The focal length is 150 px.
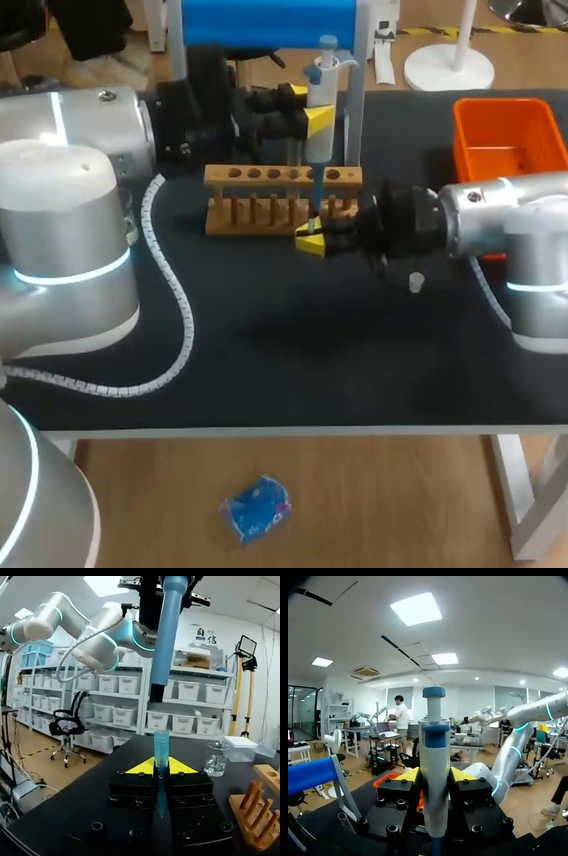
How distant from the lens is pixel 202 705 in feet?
5.585

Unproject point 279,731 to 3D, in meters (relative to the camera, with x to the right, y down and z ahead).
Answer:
(2.367, 0.327, 1.685)

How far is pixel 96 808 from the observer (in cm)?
21.0

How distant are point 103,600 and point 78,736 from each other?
246.9 centimetres

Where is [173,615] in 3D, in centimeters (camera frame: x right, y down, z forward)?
(1.8, -5.9, 7.1)

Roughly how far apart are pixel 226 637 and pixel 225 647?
214 millimetres

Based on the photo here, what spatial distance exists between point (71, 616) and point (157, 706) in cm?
187.5

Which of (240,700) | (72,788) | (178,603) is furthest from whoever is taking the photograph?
(240,700)

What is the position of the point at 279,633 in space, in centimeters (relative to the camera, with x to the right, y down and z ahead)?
(275.3, -164.8, 156.6)

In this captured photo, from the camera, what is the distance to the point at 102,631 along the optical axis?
0.931 feet

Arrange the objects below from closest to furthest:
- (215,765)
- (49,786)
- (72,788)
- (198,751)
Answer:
(72,788)
(215,765)
(198,751)
(49,786)

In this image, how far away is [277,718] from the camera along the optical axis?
178.1cm

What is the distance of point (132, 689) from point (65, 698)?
4.136 feet

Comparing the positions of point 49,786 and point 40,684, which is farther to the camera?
point 40,684

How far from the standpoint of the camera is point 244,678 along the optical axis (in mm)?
1898

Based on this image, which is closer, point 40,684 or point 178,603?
point 178,603

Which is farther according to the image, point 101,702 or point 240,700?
point 101,702

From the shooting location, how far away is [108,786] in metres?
0.283

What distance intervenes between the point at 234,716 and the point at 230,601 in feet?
6.020

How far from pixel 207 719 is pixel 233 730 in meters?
0.361

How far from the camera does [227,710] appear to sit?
1.934m

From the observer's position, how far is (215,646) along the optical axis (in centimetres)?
201.2

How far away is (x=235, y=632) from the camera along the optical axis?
188.2 centimetres
